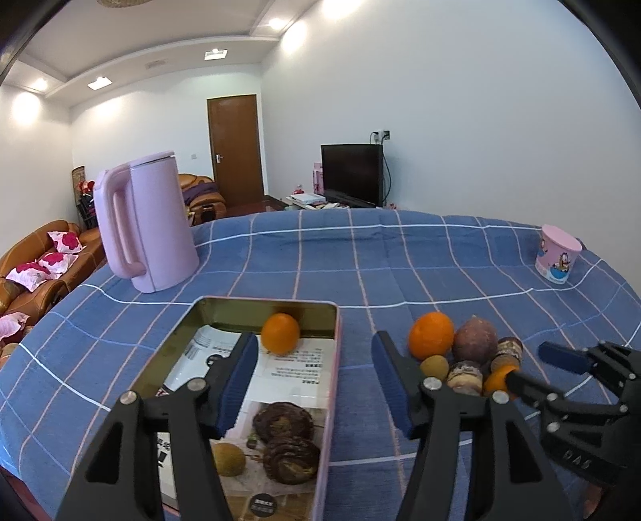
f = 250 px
Question: Is the tin at (335, 361) further away from the camera than pixel (168, 324)?
Answer: Nope

Question: Which of these two is further from the camera: pixel (148, 180), pixel (293, 121)?
Answer: Pixel (293, 121)

Question: At what distance from the camera does pixel (137, 144) appear?
Answer: About 276.9 centimetres

